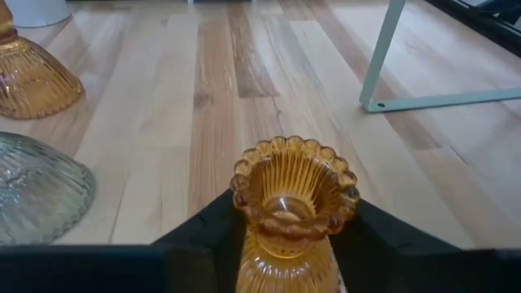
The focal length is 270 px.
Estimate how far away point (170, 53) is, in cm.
30.9
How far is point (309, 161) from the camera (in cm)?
9.6
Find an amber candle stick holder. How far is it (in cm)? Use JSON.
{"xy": [294, 182], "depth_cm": 10.2}
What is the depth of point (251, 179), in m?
0.091
